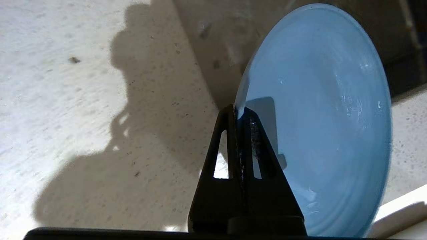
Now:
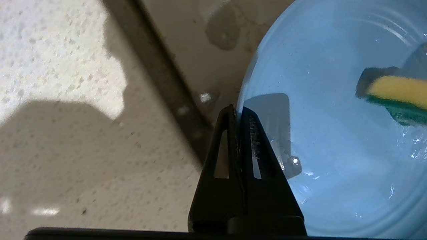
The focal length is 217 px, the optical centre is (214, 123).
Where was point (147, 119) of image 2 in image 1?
[199, 104]
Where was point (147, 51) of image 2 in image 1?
[205, 53]
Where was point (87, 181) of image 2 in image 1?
[145, 148]
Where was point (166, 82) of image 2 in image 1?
[216, 79]
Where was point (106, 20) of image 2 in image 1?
[180, 26]
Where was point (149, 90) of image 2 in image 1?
[204, 82]
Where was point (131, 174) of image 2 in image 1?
[180, 147]
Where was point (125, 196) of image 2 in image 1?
[172, 164]
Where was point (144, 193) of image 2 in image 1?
[188, 163]
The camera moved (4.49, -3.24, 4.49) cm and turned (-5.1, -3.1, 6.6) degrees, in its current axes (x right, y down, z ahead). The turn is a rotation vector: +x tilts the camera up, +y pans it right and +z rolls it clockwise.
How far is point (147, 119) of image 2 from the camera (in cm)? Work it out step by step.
Same point in image 1: (199, 104)
Lens distortion: small
Without the rotation = (199, 104) rotated by (5.1, 3.1, -6.6) degrees = (207, 86)
Disparity in x = 207 − 147 = 60 px
Pixels from centre = 207 − 214 = -7 px
Depth = (focal length × move right − pixels from centre × move ahead) / disparity = (217 × 4.49 − (-7) × 4.49) / 60 = (974.33 − (-31.43)) / 60 = 1005.76 / 60 = 16.8 cm
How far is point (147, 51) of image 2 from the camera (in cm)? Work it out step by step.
Same point in image 1: (205, 53)
Lens distortion: small
Without the rotation = (205, 53) rotated by (5.1, 3.1, -6.6) degrees = (207, 32)
Disparity in x = 207 − 147 = 60 px
Pixels from centre = 207 − 214 = -7 px
Depth = (focal length × move right − pixels from centre × move ahead) / disparity = (217 × 4.49 − (-7) × 4.49) / 60 = (974.33 − (-31.43)) / 60 = 1005.76 / 60 = 16.8 cm
